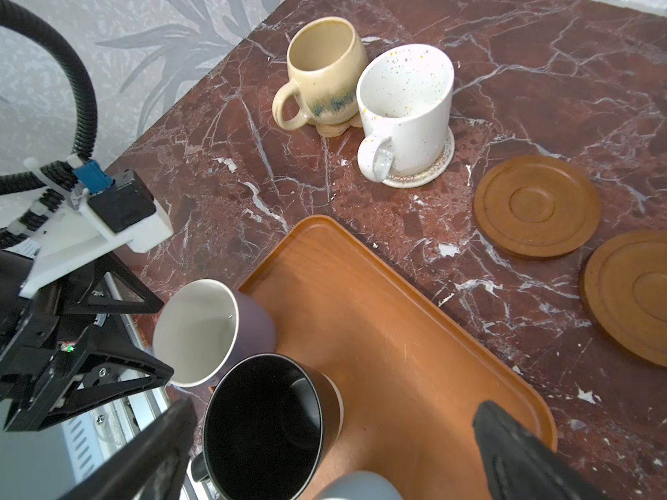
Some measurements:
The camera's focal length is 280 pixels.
What is the distance between the camera and the beige cup @ x=325, y=84? In centimetres, please. Digits only.
Answer:
32.4
How much is the width of the white cup @ x=406, y=80? In centimetres, please. Digits only.
Answer:
8.3
